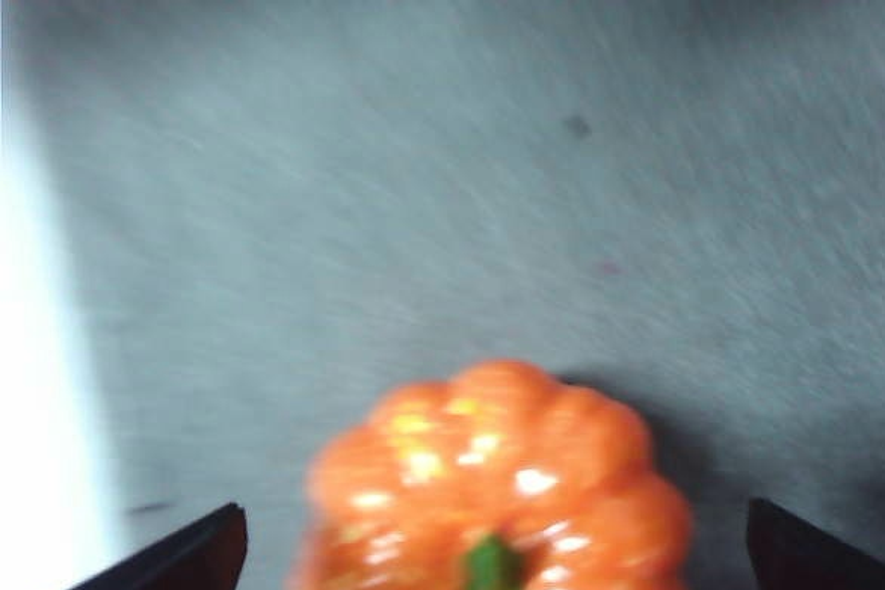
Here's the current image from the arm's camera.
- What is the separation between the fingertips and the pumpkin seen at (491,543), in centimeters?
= 0.7
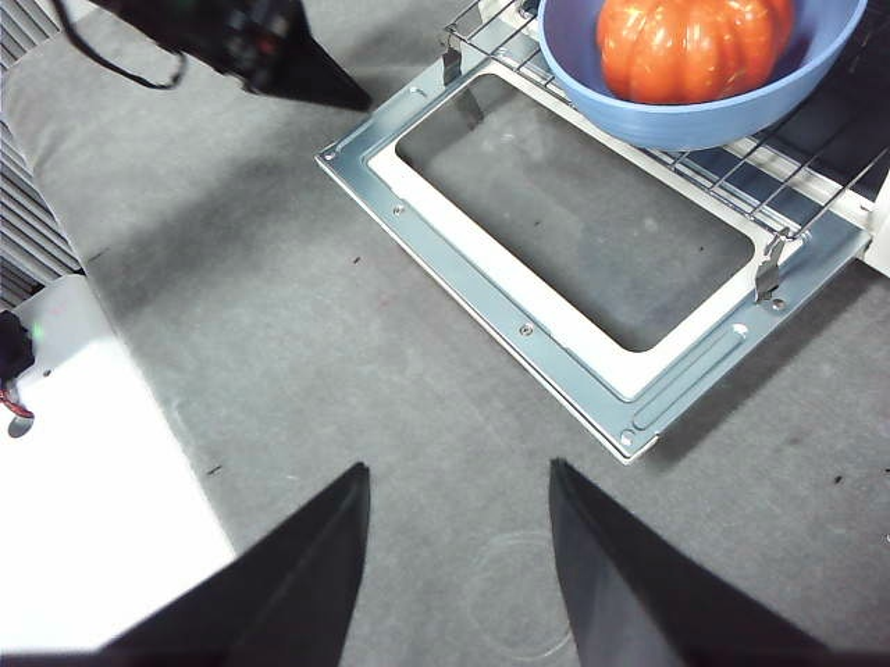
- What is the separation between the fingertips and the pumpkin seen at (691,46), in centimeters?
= 22.9
